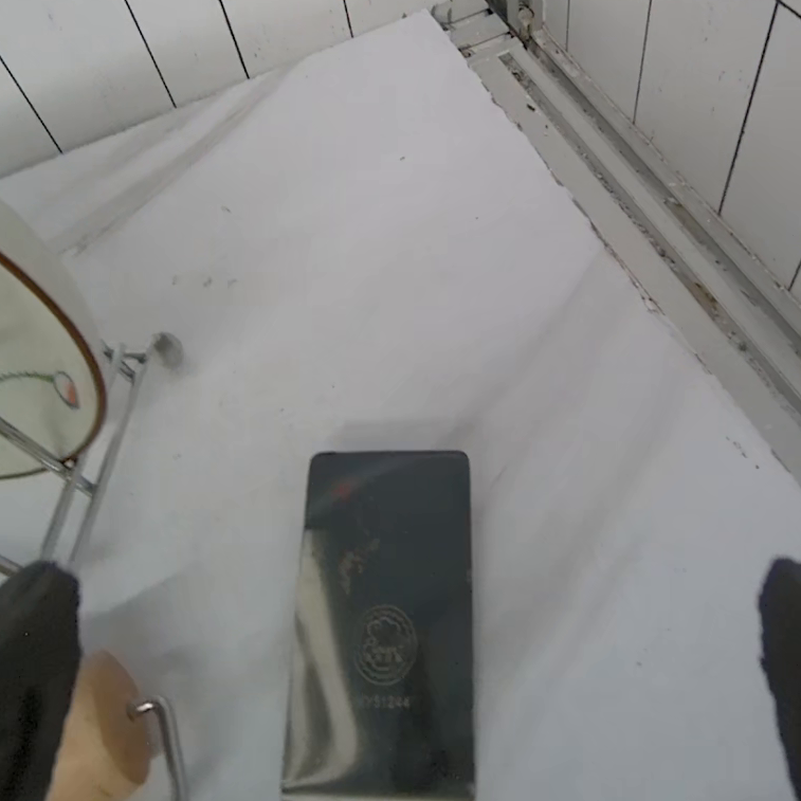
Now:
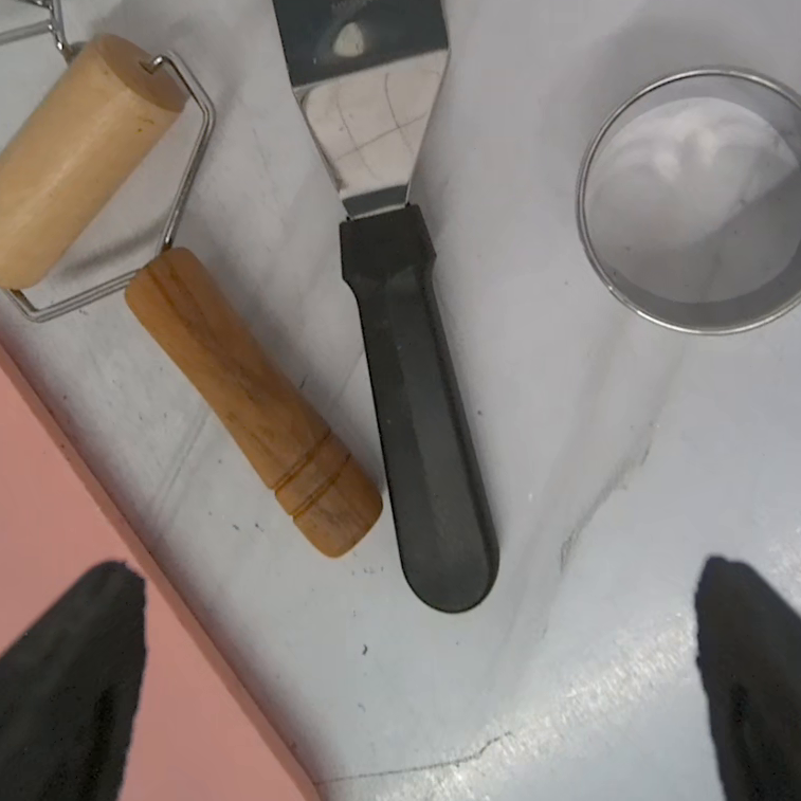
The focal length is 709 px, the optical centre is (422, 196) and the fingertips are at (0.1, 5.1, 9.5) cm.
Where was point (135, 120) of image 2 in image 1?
[92, 789]
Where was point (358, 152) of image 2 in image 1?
out of view
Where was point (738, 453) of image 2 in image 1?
out of view
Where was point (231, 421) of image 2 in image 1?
out of view
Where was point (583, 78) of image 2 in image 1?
out of view
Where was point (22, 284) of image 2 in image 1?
out of view
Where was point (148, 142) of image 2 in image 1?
out of view
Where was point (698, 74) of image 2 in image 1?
out of view
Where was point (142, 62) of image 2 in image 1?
[128, 706]
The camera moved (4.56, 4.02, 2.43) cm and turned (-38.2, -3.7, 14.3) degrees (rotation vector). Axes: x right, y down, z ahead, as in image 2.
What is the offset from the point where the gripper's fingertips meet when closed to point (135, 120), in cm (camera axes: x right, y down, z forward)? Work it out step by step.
In image 1: (92, 789)
Lens distortion: small, but non-square pixels can throw off triangulation
Depth by eye ~ 25.4 cm
Right of the camera = (x - centre x) * depth / focal length = (135 - 422) * 25.4 / 709 = -10.3 cm
Down from the camera = (y - centre y) * depth / focal length = (120 - 196) * 25.4 / 709 = -2.7 cm
From the fingertips = (right, down, depth) - fingertips = (-10.3, -2.7, 25.4) - (0.1, 5.1, 9.5) = (-10.4, -7.8, 15.9) cm
If I closed now, would that point be between the fingertips? no
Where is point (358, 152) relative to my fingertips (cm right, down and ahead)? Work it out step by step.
In image 1: out of view, so can't triangulate
Depth by eye ~ 25.0 cm
Right of the camera ~ -2.3 cm
Down from the camera ~ -1.4 cm
From the fingertips = (right, down, depth) - fingertips = (-2.3, -1.4, 25.0) - (0.1, 5.1, 9.5) = (-2.4, -6.5, 15.5) cm
If I closed now, would that point be between the fingertips? no
